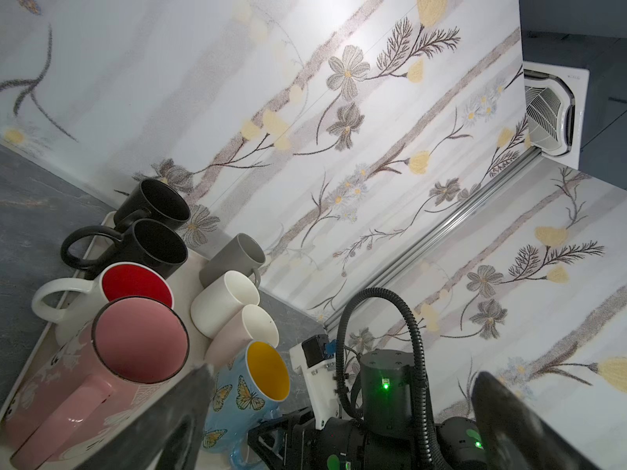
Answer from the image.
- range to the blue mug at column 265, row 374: 408 mm.
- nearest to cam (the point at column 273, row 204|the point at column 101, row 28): The point at column 101, row 28.
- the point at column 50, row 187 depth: 447 mm.
